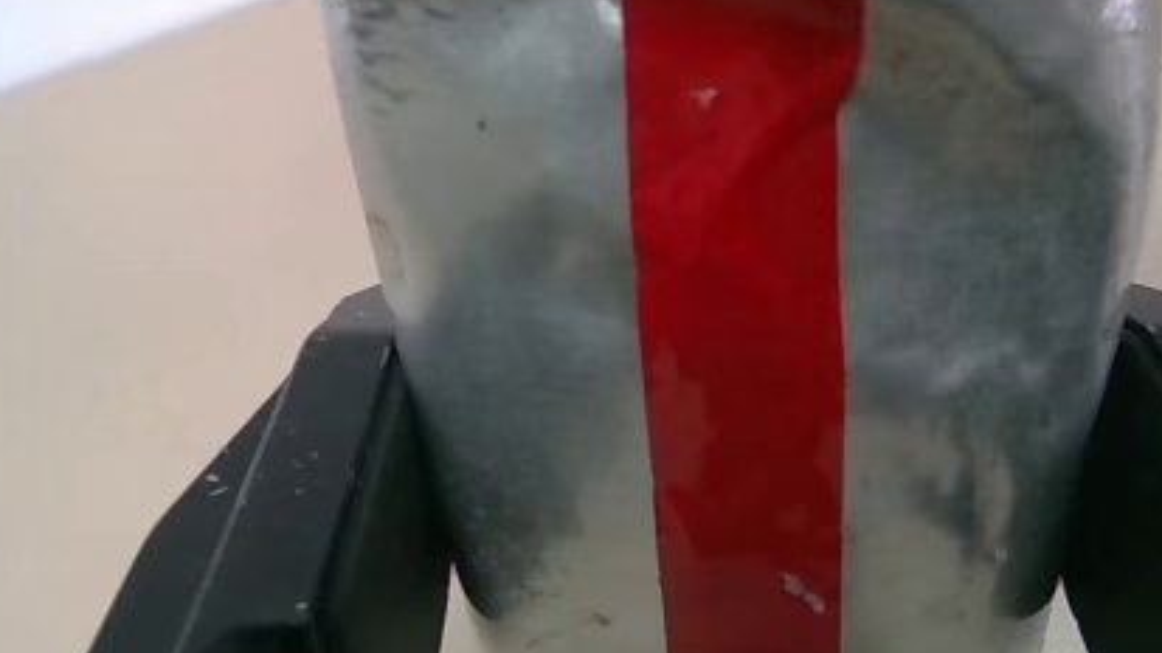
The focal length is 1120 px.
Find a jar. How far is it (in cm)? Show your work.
Position in the image: (735, 401)
Edges: (369, 229), (1138, 229)
Span in the image = 1138 - 369 = 769 px
True span: about 4.6 cm
Distance = focal length * true span / span in the image = 1120 * 4.6 / 769 = 6.7 cm
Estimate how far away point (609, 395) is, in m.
0.064
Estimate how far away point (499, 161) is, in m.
0.061
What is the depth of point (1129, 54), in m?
0.061
